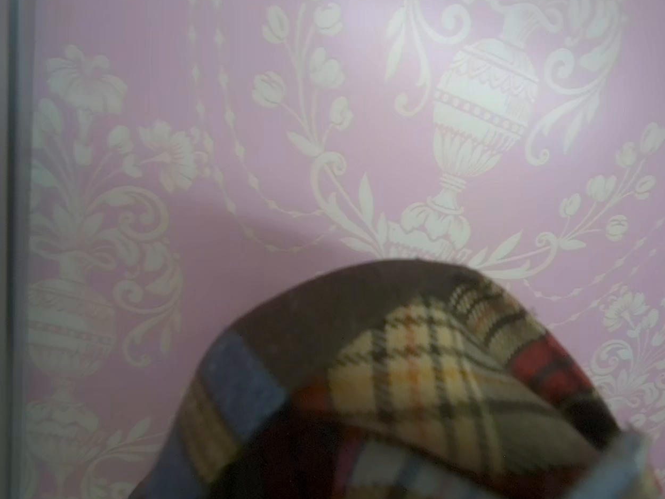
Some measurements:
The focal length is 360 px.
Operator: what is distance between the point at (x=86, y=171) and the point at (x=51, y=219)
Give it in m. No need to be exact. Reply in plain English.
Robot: The estimated distance from the point at (x=51, y=219) to the point at (x=86, y=171) is 0.05 meters.
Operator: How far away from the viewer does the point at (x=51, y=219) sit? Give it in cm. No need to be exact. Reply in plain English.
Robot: Seen from the camera, the point at (x=51, y=219) lies at a depth of 31 centimeters.
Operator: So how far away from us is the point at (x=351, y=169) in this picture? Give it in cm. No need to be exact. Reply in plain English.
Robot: From where the picture was taken, the point at (x=351, y=169) is about 29 centimeters away.
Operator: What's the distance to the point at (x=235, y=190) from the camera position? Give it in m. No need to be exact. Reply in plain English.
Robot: Seen from the camera, the point at (x=235, y=190) lies at a depth of 0.30 meters.
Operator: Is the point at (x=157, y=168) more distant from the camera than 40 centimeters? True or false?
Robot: False
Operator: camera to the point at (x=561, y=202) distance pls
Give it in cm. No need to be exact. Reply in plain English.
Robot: Looking through the camera, the point at (x=561, y=202) is about 29 centimeters away.
